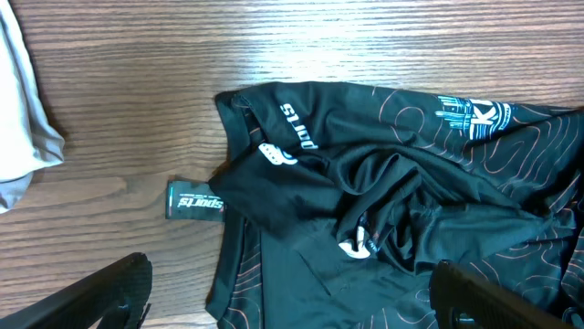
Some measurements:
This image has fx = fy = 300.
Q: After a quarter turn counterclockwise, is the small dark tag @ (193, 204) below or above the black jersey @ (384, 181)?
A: Below.
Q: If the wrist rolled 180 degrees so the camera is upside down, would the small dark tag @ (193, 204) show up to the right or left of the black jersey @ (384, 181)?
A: Right.
